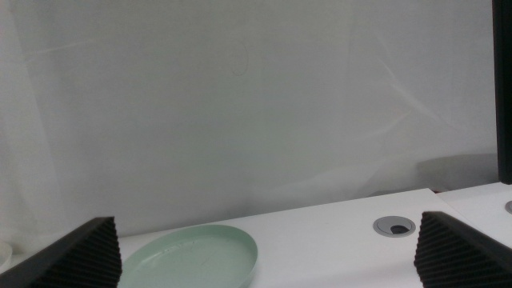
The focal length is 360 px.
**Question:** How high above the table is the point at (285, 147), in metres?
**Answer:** 0.104 metres

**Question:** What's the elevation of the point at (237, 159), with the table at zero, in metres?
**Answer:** 0.095 metres

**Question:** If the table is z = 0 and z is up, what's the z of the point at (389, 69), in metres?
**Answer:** 0.211 metres

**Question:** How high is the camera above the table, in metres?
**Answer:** 0.267 metres

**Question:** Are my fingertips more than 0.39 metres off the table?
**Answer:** nope

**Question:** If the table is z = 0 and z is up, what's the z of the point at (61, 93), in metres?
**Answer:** 0.239 metres

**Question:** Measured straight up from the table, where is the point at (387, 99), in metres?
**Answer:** 0.161 metres

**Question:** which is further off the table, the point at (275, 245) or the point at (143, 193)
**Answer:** the point at (143, 193)

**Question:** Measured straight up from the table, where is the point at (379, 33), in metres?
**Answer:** 0.270 metres

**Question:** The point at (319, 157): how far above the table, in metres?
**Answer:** 0.077 metres

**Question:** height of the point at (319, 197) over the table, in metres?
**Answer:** 0.000 metres

